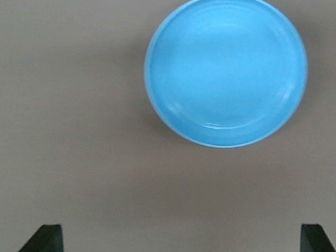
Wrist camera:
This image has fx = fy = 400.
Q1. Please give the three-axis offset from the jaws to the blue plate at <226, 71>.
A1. Right: 33mm, up: 43mm and forward: 356mm

